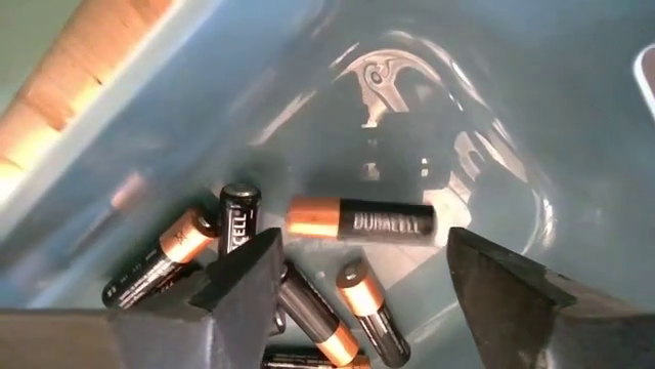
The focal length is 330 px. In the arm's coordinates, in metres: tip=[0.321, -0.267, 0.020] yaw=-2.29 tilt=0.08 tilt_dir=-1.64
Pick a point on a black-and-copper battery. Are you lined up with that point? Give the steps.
Black-and-copper battery: at (358, 285)
Spot straight below the gripper: (363, 243)
Gap right in the picture ≈ -0.001 m
Gap up in the picture ≈ -0.021 m
Picture right, in the arm's axes = (cos(yaw), sin(yaw)) = (cos(-2.29), sin(-2.29)) = (-0.659, -0.752)
Picture up, in the arm's axes = (-sin(yaw), cos(yaw)) = (0.752, -0.659)
Move = gap right × picture right + gap up × picture up = -0.001 × (-0.659, -0.752) + (-0.021) × (0.752, -0.659) = (-0.015, 0.015) m
New position = tip + move = (0.321, -0.267) + (-0.015, 0.015) = (0.306, -0.252) m
Distance to move = √((-0.015)² + 0.015²) = 0.021 m
Lined up (within 0.02 m)? 0.021 ≥ 0.02, so no
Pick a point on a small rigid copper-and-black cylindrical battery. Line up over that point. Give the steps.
Small rigid copper-and-black cylindrical battery: at (239, 198)
Spot straight below the gripper: (363, 243)
Gap right in the picture ≈ -0.041 m
Gap up in the picture ≈ 0.015 m
Picture right, in the arm's axes = (cos(yaw), sin(yaw)) = (cos(-2.29), sin(-2.29)) = (-0.659, -0.752)
Picture up, in the arm's axes = (-sin(yaw), cos(yaw)) = (0.752, -0.659)
Move = gap right × picture right + gap up × picture up = -0.041 × (-0.659, -0.752) + 0.015 × (0.752, -0.659) = (0.038, 0.021) m
New position = tip + move = (0.321, -0.267) + (0.038, 0.021) = (0.359, -0.246) m
Distance to move = √(0.038² + 0.021²) = 0.043 m
Lined up before moving (within 0.02 m)? 0.043 ≥ 0.02, so no
